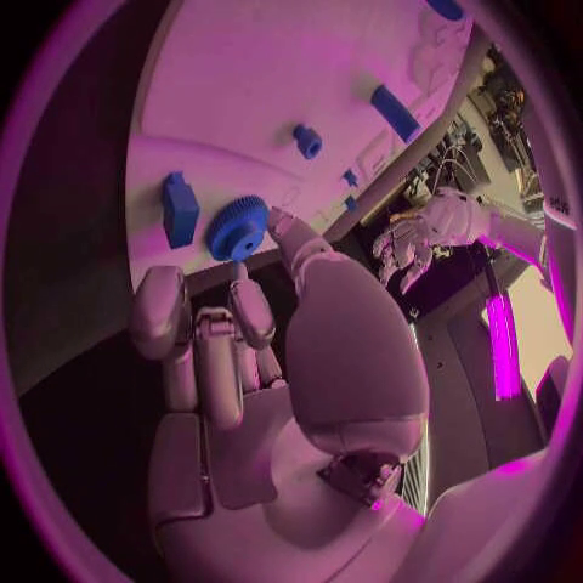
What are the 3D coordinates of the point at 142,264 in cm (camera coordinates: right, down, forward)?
(-10.0, -1.5, 8.7)

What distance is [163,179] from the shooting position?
5.9cm

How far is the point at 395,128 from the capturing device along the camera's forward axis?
7.8cm

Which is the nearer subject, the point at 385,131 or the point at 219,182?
the point at 219,182

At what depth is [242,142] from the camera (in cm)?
6.8

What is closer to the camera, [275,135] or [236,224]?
[275,135]

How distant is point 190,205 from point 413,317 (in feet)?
10.869

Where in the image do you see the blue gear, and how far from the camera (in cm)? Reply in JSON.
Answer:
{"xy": [237, 226], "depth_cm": 12.0}

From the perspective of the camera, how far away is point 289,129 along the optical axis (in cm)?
7.6

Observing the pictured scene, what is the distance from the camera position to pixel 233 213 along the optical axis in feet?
0.364

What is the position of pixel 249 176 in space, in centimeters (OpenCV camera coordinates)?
(-2.6, -6.4, 10.2)

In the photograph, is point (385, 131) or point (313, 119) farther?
point (385, 131)

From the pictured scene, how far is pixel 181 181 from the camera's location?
63mm

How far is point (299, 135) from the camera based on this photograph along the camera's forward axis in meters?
0.076

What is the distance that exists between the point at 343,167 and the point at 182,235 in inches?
7.48

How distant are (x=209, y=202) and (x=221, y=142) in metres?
0.041

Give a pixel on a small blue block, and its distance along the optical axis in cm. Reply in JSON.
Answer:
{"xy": [180, 207], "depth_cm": 5.7}

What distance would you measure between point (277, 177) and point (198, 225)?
0.070 meters

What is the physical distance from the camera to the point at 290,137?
8.2cm
